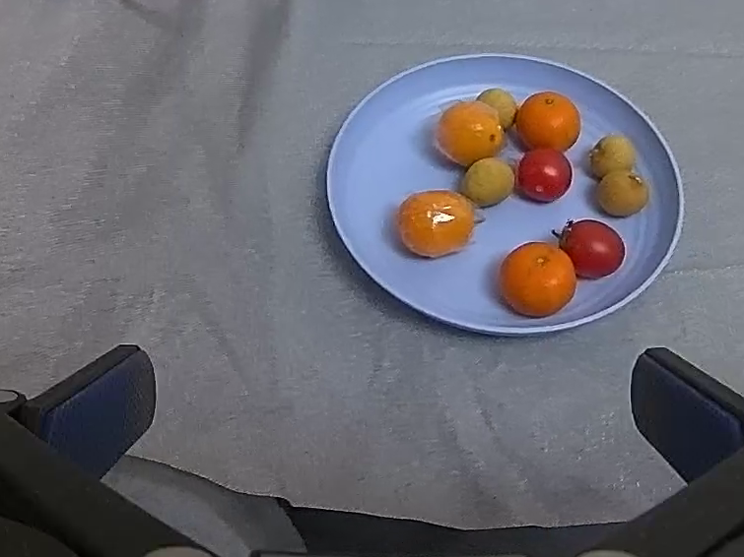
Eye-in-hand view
(1) Could a parallel gripper set to 11 cm close around the blue plate located at 382,152?
1) Yes
2) No
Solution: 2
